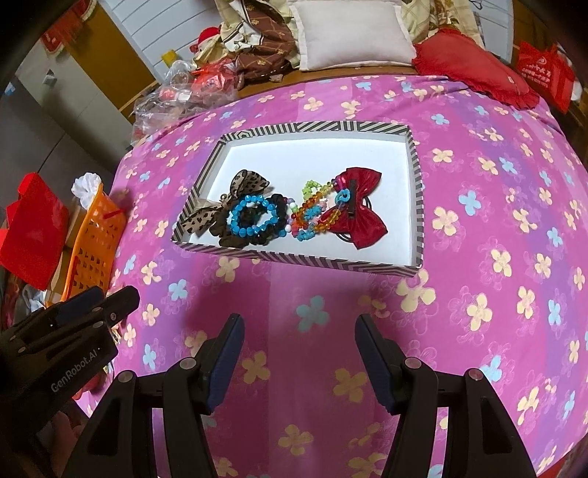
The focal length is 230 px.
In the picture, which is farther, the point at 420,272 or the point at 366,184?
the point at 366,184

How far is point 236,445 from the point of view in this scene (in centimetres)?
20.4

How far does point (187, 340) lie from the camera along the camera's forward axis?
0.901 ft

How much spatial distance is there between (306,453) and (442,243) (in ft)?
0.952

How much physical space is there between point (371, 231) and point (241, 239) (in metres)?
0.160

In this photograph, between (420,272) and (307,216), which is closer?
(420,272)

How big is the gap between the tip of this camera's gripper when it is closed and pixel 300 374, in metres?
0.128

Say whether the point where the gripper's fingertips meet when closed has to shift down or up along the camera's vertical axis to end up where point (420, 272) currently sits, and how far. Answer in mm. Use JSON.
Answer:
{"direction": "up", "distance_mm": 23}

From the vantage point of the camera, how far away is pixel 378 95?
14.18 inches

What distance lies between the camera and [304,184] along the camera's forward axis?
31.0cm

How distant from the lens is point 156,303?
31.3 cm

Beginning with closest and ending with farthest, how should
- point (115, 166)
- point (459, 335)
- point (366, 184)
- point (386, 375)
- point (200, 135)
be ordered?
point (386, 375)
point (459, 335)
point (366, 184)
point (200, 135)
point (115, 166)

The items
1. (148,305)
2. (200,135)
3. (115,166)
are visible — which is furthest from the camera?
(115,166)

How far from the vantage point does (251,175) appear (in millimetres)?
276

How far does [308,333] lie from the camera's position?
239mm

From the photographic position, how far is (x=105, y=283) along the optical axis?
0.364 m

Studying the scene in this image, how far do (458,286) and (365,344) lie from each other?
188 mm

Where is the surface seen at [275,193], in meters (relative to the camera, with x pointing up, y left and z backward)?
(0.098, 0.031, -0.318)

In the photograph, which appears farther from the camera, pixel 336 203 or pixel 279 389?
pixel 336 203

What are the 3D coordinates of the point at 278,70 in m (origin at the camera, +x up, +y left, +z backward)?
(0.629, 0.060, -0.552)

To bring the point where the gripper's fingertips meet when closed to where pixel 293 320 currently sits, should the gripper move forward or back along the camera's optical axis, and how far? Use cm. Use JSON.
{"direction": "forward", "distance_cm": 11.9}

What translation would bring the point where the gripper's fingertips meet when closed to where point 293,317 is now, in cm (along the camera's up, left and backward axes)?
(-2.7, 0.4, -12.0)

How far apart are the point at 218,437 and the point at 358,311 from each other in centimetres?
23.9

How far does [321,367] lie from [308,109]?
1.503 feet

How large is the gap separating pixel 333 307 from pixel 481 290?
0.181 metres

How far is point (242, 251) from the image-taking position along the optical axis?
25.9 cm

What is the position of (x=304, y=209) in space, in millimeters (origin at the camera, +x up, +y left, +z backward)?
(63, -11, -274)
